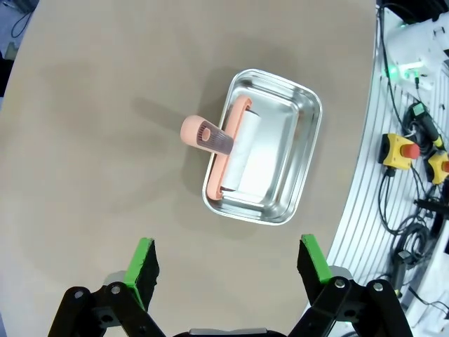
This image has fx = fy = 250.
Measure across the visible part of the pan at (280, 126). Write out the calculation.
True size ≈ 18.6 cm
Edges: (243, 220), (282, 78)
Size in the image = √((282 - 243)² + (220 - 78)²) = 147 px
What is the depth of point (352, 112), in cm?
38.3
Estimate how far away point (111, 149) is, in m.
0.330
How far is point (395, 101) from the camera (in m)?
0.563
